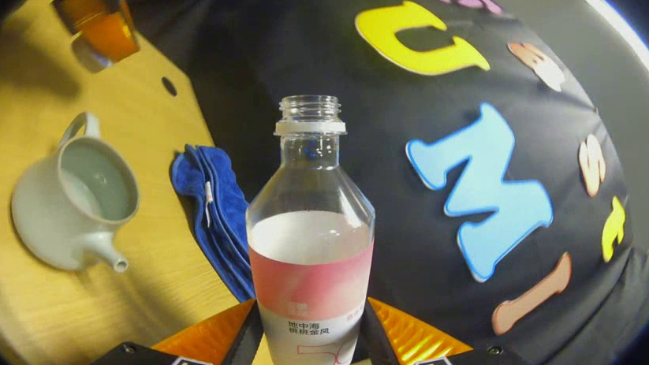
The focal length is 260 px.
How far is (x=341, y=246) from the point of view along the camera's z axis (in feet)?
0.306

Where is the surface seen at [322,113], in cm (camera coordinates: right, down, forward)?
(-0.1, -3.1, 9.8)

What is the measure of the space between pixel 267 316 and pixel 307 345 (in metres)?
0.026

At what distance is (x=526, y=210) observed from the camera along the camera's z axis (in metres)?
0.454

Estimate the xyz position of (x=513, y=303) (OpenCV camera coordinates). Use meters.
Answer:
(0.466, 0.321, 0.416)

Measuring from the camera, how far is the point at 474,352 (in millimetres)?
61

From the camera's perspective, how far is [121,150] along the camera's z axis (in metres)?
0.235

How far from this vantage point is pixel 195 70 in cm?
51.2

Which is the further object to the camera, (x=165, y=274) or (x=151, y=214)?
(x=151, y=214)

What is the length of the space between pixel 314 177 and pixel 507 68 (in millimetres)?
812

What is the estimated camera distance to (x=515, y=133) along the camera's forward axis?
49.3 centimetres

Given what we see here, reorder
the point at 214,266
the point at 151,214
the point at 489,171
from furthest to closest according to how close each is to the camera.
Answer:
the point at 489,171 > the point at 214,266 > the point at 151,214

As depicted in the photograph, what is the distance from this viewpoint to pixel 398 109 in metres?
0.510

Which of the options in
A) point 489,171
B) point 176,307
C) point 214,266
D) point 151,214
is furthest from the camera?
point 489,171

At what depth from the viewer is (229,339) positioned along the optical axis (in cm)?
8.6

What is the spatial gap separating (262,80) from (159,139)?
28.7 centimetres

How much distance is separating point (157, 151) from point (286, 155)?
316 millimetres

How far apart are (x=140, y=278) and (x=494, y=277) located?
0.618 meters

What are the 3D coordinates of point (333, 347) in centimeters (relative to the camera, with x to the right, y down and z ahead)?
(0.6, 9.3, 10.2)

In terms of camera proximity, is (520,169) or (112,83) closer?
(112,83)

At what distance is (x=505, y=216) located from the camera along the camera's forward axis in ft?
1.488

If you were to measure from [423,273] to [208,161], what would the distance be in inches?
17.45

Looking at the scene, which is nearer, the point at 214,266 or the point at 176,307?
the point at 176,307
